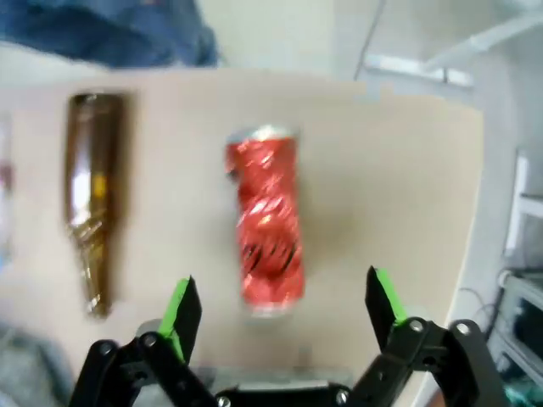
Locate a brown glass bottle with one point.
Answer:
[89,195]

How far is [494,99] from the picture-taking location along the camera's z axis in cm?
91.3

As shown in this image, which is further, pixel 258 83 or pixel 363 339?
pixel 363 339

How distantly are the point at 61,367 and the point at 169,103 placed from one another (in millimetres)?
335

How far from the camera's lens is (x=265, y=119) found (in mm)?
234

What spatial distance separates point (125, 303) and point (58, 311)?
94 millimetres

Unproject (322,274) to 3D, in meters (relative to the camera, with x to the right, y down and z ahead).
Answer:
(0.040, 0.055, 0.252)

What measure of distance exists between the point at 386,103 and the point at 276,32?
2.774 feet

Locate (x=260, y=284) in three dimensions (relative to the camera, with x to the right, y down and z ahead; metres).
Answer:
(-0.010, 0.046, 0.185)

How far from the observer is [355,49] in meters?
0.906

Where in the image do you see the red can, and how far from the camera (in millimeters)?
(267, 224), 187 millimeters

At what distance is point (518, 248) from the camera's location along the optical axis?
39.47 inches

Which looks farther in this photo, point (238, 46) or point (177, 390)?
point (238, 46)

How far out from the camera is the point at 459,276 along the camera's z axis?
25.1 centimetres

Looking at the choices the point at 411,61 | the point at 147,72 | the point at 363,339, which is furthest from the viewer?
the point at 411,61

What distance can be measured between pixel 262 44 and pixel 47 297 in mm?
936

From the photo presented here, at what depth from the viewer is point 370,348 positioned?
0.862ft

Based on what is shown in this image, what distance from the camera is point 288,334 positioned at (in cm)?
26.2

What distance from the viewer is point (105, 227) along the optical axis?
0.238 m
